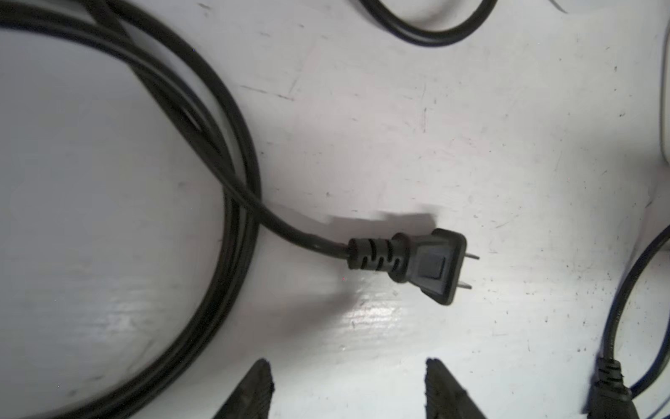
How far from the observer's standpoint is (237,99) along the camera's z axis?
9.4cm

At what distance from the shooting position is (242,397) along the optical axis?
0.077 meters

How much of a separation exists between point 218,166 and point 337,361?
0.086m

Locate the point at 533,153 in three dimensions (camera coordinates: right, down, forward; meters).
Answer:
(0.100, -0.026, 0.138)

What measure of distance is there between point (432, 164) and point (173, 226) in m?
0.100

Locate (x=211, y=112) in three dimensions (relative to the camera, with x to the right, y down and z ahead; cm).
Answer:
(-3.9, -2.9, 9.1)

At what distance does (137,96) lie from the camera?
0.084m

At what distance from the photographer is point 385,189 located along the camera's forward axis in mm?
115

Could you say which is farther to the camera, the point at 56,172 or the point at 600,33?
the point at 600,33

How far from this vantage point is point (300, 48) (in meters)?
0.097

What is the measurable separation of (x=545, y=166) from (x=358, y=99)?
10.8 cm

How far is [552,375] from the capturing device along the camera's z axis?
0.550ft

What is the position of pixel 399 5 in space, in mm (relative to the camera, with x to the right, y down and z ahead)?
(25, -72, 107)

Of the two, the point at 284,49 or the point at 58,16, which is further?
the point at 284,49

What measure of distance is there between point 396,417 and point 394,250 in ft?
0.273

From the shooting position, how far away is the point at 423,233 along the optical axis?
0.123 meters

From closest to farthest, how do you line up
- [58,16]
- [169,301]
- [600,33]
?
[58,16] → [169,301] → [600,33]

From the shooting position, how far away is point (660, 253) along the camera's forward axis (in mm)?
192

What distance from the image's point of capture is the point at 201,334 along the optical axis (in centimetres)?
9.5

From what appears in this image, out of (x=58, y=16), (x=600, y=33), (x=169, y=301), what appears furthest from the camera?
(x=600, y=33)

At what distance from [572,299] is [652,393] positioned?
0.151m

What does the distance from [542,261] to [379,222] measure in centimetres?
10.5
